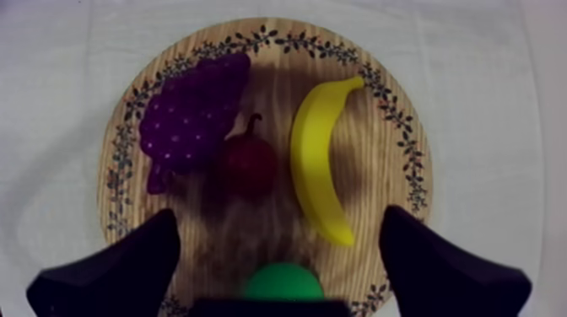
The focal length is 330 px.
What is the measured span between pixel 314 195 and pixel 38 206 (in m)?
0.258

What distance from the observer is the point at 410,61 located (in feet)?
1.009

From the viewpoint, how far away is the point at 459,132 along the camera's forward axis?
1.042ft

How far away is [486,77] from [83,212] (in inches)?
17.55

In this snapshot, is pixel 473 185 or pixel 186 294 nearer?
pixel 186 294

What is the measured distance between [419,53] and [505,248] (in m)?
0.258

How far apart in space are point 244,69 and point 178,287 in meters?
0.195

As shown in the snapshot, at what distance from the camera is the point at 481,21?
32.9 cm

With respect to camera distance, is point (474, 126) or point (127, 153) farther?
point (474, 126)

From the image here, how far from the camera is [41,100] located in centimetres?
24.0

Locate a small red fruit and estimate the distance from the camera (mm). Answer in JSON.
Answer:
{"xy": [248, 164], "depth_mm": 236}

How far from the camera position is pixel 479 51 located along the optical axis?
32.6cm

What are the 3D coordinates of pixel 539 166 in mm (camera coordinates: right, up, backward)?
(328, -9, -345)

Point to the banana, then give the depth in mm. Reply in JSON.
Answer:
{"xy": [318, 160], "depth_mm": 253}

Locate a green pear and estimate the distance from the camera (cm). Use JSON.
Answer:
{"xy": [283, 285], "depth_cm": 22.9}

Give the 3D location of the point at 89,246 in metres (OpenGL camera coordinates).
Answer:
(-0.185, -0.079, -0.249)

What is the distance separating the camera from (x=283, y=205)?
282mm

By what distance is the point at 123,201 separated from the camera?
0.250m

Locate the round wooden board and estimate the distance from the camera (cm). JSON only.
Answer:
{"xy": [412, 143], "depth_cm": 29.6}

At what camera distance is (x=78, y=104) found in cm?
24.8
